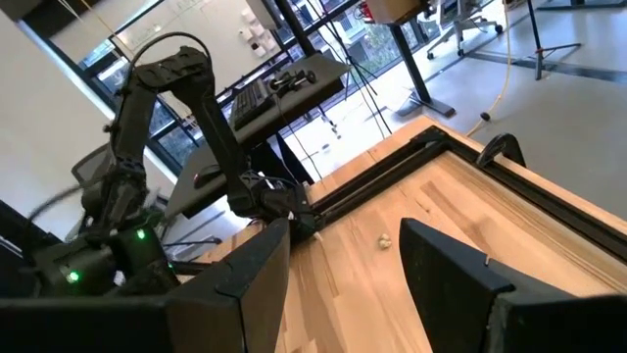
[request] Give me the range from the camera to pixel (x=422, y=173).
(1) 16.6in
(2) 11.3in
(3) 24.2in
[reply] 3
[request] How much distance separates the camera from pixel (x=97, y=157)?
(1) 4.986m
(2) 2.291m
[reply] 2
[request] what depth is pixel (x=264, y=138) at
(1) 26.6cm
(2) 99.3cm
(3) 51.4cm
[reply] 2
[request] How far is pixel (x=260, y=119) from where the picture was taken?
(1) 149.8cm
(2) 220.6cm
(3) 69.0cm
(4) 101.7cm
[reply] 4
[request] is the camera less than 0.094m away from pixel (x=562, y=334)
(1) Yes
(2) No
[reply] 1
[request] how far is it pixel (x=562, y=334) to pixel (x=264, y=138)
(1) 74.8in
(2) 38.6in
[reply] 2
